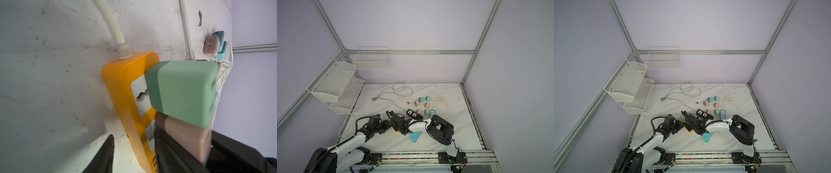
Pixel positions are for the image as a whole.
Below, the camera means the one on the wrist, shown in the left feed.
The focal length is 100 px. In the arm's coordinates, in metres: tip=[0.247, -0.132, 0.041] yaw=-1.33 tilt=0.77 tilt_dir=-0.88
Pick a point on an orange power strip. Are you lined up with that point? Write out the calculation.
Orange power strip: at (124, 89)
Spot straight below the gripper: (130, 136)
Error right in the picture ≈ -0.014 m
Error up in the picture ≈ 0.050 m
Picture right, in the arm's axes = (cos(yaw), sin(yaw)) = (cos(-1.33), sin(-1.33)) = (0.238, -0.971)
Picture up, in the arm's axes = (-sin(yaw), cos(yaw)) = (0.971, 0.238)
Move = error right · picture right + error up · picture up = -0.014 · (0.238, -0.971) + 0.050 · (0.971, 0.238) = (0.045, 0.025) m
Goal = tip + move = (0.247, -0.132) + (0.045, 0.025) = (0.292, -0.107) m
Distance to move = √(0.045² + 0.025²) = 0.051 m
Lined up (within 0.02 m)? 0.051 ≥ 0.02, so no
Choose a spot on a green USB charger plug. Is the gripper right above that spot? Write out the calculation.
Green USB charger plug: at (182, 91)
Spot straight below the gripper: (130, 136)
Error right in the picture ≈ 0.010 m
Error up in the picture ≈ 0.051 m
Picture right, in the arm's axes = (cos(yaw), sin(yaw)) = (cos(-1.33), sin(-1.33)) = (0.238, -0.971)
Picture up, in the arm's axes = (-sin(yaw), cos(yaw)) = (0.971, 0.238)
Move = error right · picture right + error up · picture up = 0.010 · (0.238, -0.971) + 0.051 · (0.971, 0.238) = (0.052, 0.002) m
Goal = tip + move = (0.247, -0.132) + (0.052, 0.002) = (0.299, -0.130) m
Distance to move = √(0.052² + 0.002²) = 0.052 m
Lined up (within 0.02 m)? 0.052 ≥ 0.02, so no
